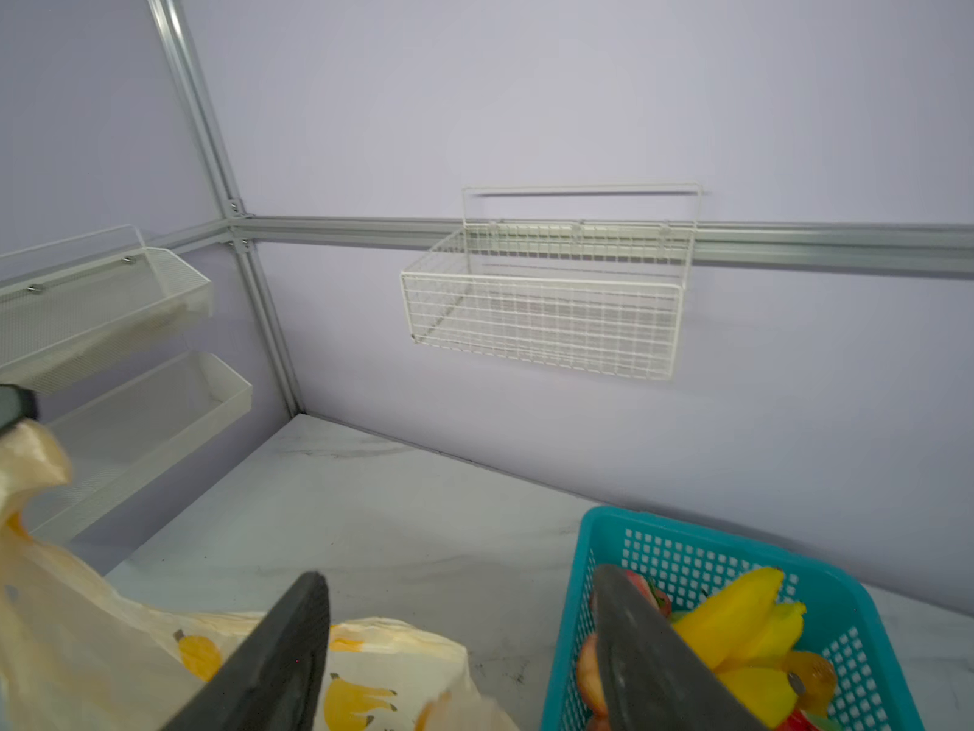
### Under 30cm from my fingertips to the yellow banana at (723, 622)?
no

